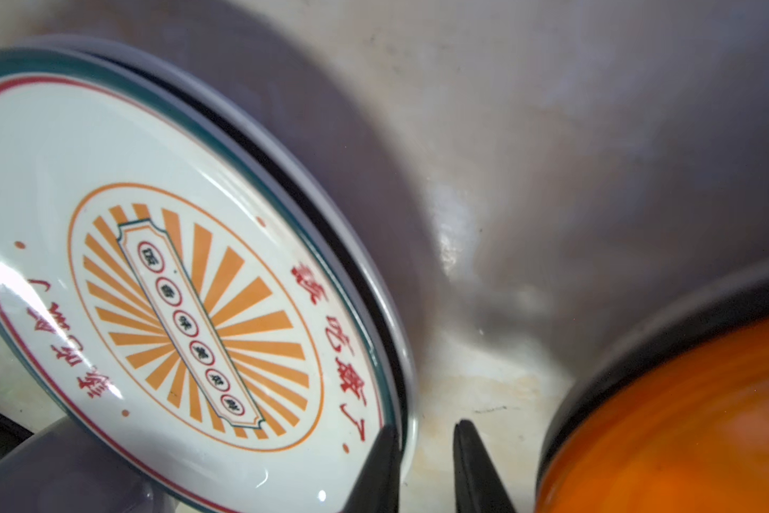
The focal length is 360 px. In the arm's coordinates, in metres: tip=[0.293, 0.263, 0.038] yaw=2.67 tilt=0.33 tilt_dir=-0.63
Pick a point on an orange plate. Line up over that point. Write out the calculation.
Orange plate: pixel (767, 456)
Spot straight below the gripper: (449, 368)
Offset right in the image ≈ 0.075 m
Offset up in the image ≈ 0.012 m (measured in the arm's xy plane; from this camera angle, the point appears below the landing spot)
Image right, in the arm's axes = (cos(yaw), sin(yaw)) = (cos(2.67), sin(2.67)) = (-0.891, 0.454)
Image up, in the arm's axes = (-sin(yaw), cos(yaw)) = (-0.454, -0.891)
Move = offset right × image right + offset up × image up = 0.075 × (-0.891, 0.454) + 0.012 × (-0.454, -0.891) = (-0.072, 0.023) m
New position = tip + move = (0.293, 0.263) + (-0.072, 0.023) = (0.221, 0.286) m
Distance to move = √((-0.072)² + 0.023²) = 0.076 m
Already lined up (within 0.02 m)? 0.076 ≥ 0.02, so no
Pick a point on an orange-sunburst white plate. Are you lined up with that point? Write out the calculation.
Orange-sunburst white plate: pixel (168, 298)
Spot straight below the gripper: (449, 368)
Offset right in the image ≈ -0.101 m
Offset up in the image ≈ 0.014 m
Image right, in the arm's axes = (cos(yaw), sin(yaw)) = (cos(2.67), sin(2.67)) = (-0.891, 0.454)
Image up, in the arm's axes = (-sin(yaw), cos(yaw)) = (-0.454, -0.891)
Move = offset right × image right + offset up × image up = -0.101 × (-0.891, 0.454) + 0.014 × (-0.454, -0.891) = (0.084, -0.058) m
New position = tip + move = (0.293, 0.263) + (0.084, -0.058) = (0.377, 0.205) m
Distance to move = √(0.084² + (-0.058)²) = 0.102 m
Lined up (within 0.02 m)? 0.102 ≥ 0.02, so no
